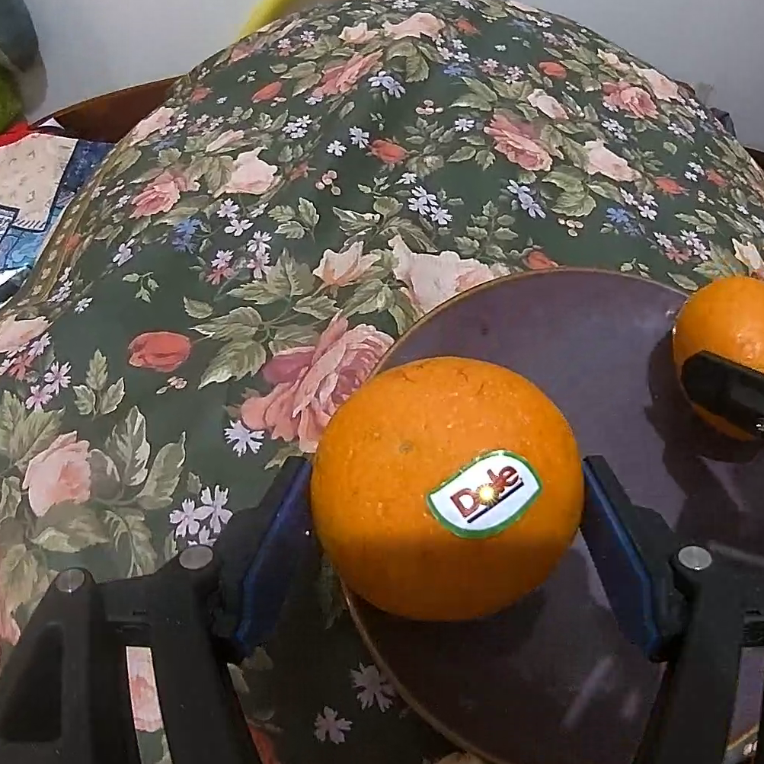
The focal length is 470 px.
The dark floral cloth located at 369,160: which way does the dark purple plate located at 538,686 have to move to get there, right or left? left
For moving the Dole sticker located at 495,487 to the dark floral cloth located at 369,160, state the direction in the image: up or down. up
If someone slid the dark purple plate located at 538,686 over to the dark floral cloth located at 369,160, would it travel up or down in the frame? up
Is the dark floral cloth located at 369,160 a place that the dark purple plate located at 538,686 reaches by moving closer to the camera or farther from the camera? farther
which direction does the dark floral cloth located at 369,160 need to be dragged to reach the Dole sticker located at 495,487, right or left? right
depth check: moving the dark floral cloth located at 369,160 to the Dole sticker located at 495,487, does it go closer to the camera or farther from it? closer
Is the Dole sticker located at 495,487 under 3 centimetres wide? yes
